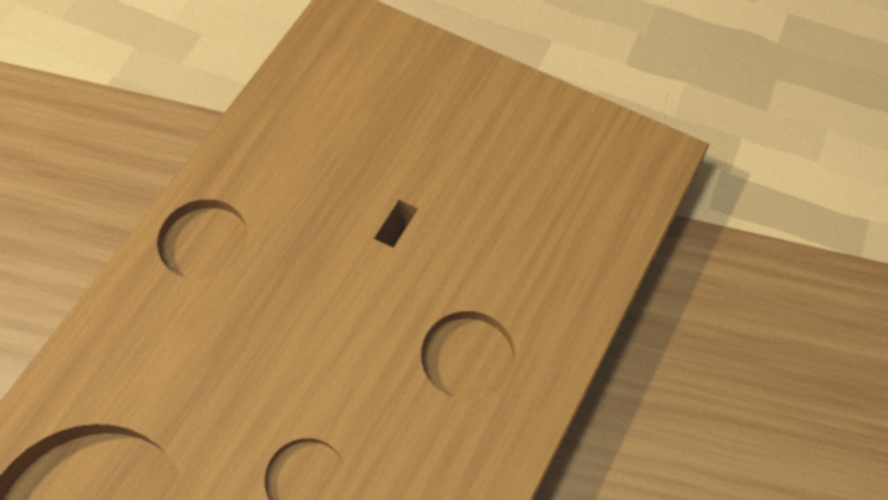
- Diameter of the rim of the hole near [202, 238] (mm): 25
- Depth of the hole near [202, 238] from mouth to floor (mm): 5
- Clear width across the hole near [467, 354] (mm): 25
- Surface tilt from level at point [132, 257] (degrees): 0
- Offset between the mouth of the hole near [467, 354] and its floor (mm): 6
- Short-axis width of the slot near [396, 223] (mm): 6
